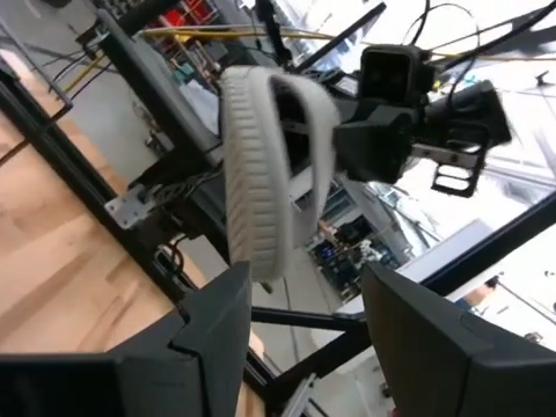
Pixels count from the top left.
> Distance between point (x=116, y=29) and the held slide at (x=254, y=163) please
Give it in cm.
approximately 92.7 cm
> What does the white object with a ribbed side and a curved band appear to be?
A slide sandal
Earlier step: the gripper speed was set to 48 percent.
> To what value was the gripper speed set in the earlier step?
48 percent
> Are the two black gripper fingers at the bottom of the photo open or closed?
The gripper fingers are open.
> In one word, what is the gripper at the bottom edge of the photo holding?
Nothing
